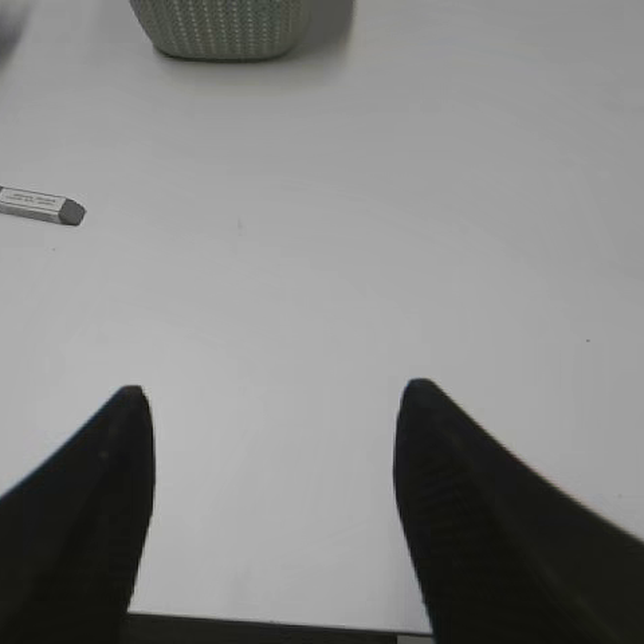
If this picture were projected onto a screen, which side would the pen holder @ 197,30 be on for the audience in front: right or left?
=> left
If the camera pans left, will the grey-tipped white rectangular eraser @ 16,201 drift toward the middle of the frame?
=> yes
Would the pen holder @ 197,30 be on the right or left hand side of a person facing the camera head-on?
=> right
